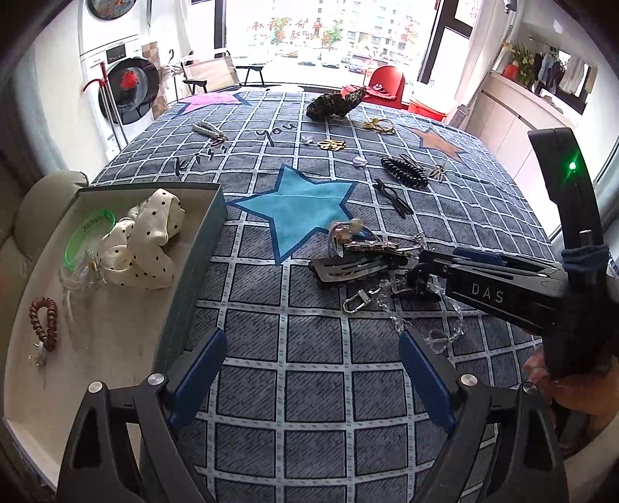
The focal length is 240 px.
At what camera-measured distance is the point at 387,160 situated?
0.271 m

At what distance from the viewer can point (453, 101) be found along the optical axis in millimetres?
1347

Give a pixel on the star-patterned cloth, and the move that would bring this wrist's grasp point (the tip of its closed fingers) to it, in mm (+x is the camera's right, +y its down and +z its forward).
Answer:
(310, 406), offset (-1, 52, -2)

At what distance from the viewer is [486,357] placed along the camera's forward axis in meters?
0.152

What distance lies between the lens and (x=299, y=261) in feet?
0.608

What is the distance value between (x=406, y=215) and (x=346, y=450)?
21.9 centimetres

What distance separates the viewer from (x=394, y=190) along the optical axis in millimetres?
245

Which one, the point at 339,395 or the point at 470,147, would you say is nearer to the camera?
the point at 339,395

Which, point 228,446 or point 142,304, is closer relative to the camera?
point 228,446

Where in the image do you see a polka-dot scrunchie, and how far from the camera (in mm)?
(143, 240), 123 mm

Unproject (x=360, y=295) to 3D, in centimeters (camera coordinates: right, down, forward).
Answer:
(3.5, 2.2, 17.1)

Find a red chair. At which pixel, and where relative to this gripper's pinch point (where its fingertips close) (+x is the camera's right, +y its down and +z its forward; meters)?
[387, 83], offset (0.541, -1.337, 1.161)

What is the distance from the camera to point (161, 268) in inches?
5.60

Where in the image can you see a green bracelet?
[84,233]

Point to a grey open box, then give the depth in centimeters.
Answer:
(194, 248), 14.4 centimeters

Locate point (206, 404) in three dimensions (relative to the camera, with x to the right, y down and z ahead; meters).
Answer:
(-0.066, 0.087, 0.121)

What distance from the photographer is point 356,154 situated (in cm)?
28.8

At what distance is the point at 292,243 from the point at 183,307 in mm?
99

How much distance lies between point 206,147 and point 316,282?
0.247 meters

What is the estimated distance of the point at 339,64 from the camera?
1465mm

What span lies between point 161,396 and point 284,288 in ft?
0.391

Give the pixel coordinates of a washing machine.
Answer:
(128, 85)

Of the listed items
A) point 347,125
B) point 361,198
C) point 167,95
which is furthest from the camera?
point 167,95
